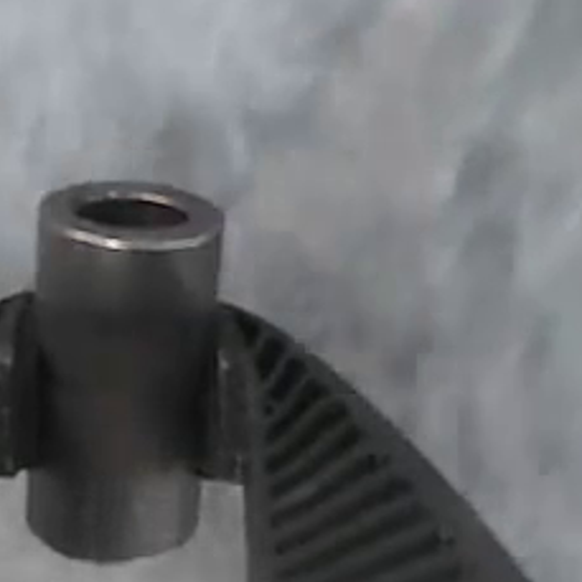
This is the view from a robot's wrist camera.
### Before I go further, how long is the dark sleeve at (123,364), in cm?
4 cm, roughly.

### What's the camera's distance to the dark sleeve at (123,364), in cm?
11 cm from the camera.

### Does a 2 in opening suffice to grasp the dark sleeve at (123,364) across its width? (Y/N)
Y.

